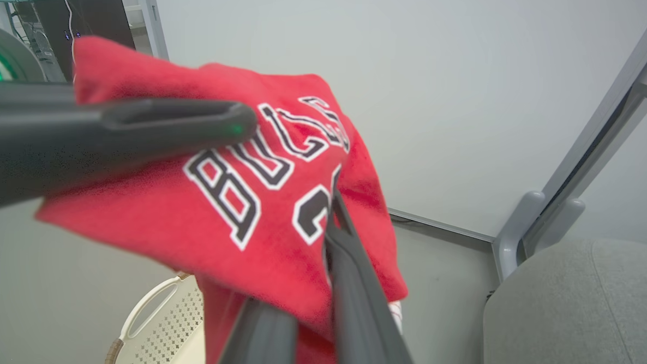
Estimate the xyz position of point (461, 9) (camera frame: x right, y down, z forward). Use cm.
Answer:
(23.3, -29.3, 44.2)

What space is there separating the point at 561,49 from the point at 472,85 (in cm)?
14.1

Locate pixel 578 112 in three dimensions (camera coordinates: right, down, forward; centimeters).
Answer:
(46.1, -12.5, 46.7)

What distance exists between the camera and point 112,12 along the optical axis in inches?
57.82

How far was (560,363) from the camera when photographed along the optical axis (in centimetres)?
26.7

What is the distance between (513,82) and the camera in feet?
1.562

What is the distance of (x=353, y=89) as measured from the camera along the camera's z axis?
58.6 centimetres

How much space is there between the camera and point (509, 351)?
13.96 inches

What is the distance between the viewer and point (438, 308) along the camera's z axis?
60.6 centimetres

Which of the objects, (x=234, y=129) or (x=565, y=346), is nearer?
(x=234, y=129)

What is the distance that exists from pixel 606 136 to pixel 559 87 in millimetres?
138

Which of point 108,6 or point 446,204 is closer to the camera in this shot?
point 446,204

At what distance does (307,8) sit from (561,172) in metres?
0.617

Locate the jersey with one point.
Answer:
(255,204)

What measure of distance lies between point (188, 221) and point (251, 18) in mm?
643

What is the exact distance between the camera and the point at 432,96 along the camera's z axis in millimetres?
538

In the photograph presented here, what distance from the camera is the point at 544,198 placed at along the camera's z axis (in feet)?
1.881

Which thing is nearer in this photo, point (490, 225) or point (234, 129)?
point (234, 129)
